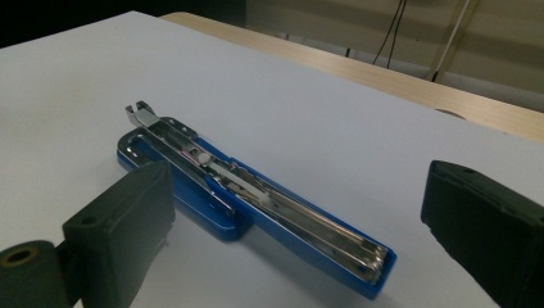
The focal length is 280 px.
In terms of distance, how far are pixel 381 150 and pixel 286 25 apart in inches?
56.98

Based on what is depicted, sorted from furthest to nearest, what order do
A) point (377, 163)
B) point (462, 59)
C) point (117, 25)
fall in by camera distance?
point (462, 59)
point (117, 25)
point (377, 163)

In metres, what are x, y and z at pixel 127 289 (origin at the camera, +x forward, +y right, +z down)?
(0.064, -0.033, 0.031)

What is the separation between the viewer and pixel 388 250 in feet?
0.429

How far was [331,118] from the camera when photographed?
0.271 meters

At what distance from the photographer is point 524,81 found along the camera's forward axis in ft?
3.676

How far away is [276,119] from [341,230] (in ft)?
0.497

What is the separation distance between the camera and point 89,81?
0.326 meters

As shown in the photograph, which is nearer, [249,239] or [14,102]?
[249,239]

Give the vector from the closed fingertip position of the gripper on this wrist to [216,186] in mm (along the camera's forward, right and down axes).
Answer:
(58, -43, 14)

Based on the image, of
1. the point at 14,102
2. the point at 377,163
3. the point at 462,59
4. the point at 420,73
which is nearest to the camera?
the point at 377,163

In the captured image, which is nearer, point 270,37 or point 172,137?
point 172,137

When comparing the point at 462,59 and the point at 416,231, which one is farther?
the point at 462,59

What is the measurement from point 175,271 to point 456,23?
1.398 metres

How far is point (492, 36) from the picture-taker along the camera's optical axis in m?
1.101

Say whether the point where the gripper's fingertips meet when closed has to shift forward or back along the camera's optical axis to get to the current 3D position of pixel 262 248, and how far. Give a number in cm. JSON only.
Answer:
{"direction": "forward", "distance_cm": 6.1}

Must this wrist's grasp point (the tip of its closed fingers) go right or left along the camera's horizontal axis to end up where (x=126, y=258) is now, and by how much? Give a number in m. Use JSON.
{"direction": "left", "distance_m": 0.042}

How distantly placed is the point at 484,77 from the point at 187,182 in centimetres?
143.8

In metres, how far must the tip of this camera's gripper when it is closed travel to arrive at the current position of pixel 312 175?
0.108

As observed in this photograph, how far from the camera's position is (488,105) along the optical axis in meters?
0.326

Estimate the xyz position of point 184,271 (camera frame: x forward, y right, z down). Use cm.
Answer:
(16.3, -5.1, 6.9)

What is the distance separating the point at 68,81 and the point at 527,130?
514mm

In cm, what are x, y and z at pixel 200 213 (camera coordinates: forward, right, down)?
(18.1, -4.6, 3.9)

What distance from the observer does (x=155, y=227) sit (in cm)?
7.7

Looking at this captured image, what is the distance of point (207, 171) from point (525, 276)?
15.4 cm

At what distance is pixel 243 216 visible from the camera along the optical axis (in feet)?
0.584

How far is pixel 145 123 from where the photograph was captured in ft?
0.694
